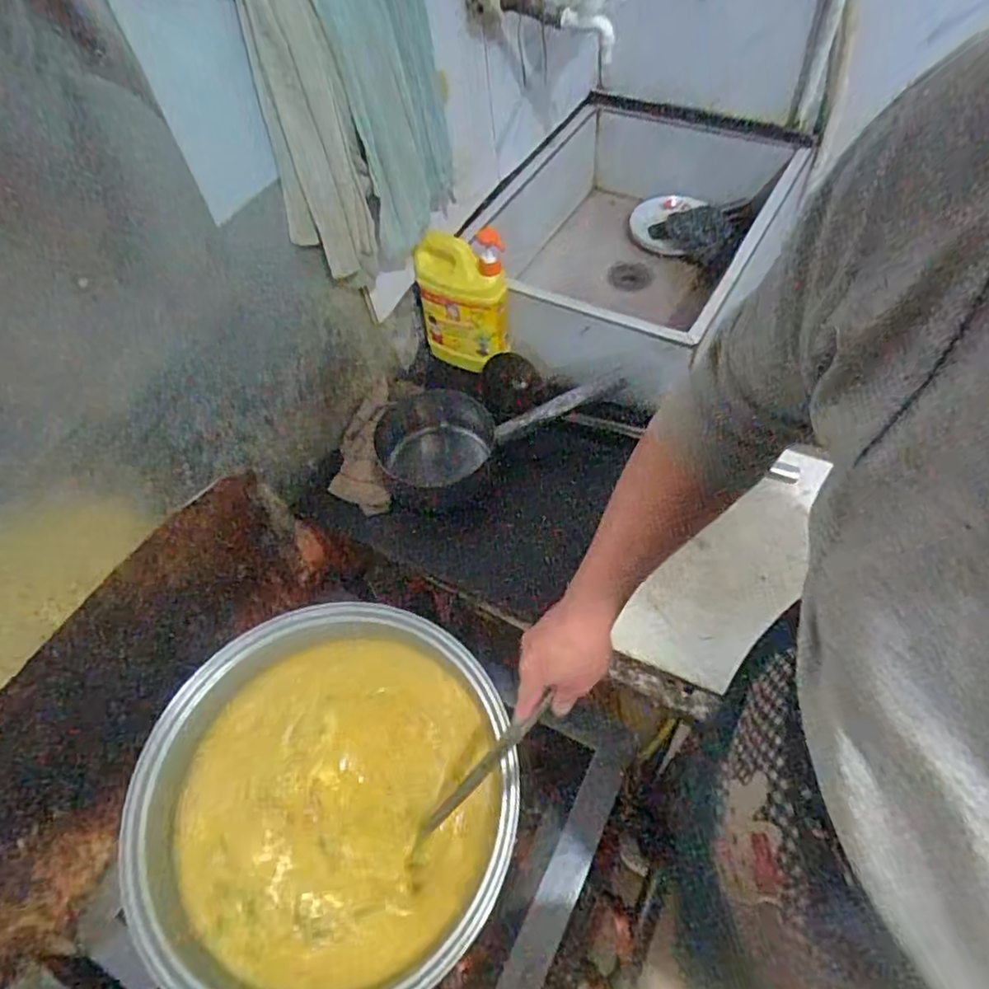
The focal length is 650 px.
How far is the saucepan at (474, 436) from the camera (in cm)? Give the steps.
Endpoints: (387, 408), (622, 386)
Real size ≈ 37.5 cm
Size in pixels = sqrt((622 - 387)^2 + (408 - 386)^2) = 236 px
Depth = focal length * real size / size in pixels = 650 * 37.5 / 236 = 103.3 cm
